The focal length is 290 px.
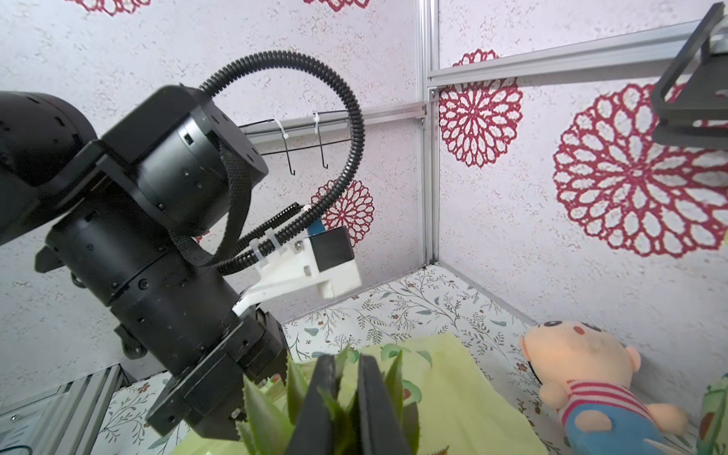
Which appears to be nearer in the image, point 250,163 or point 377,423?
point 377,423

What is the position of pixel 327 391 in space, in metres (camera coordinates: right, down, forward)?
(-0.010, 0.041, 0.078)

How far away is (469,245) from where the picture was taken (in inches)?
27.16

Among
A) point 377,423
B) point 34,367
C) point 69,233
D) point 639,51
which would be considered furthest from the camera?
point 34,367

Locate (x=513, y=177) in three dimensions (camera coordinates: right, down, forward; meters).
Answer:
(0.278, -0.089, 0.545)

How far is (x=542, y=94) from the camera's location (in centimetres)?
46.1

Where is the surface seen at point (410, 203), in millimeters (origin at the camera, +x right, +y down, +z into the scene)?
(119, -61, 747)

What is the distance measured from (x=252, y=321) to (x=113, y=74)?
0.48 m

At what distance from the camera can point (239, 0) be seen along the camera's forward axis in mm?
451

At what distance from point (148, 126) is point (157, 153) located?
1.4cm

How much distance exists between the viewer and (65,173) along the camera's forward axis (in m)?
0.13

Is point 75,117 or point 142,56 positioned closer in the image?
point 75,117

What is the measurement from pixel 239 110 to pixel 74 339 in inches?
19.45

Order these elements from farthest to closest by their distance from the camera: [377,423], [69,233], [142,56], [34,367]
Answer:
[34,367] → [142,56] → [69,233] → [377,423]

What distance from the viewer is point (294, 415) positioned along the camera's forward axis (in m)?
0.09

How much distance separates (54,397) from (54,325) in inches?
4.90

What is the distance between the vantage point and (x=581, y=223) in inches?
18.29

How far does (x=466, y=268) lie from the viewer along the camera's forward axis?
72.1 centimetres

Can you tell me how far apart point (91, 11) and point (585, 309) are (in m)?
0.87

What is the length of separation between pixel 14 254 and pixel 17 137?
51.1cm

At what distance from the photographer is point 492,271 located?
2.132 feet

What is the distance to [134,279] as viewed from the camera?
15.3 cm
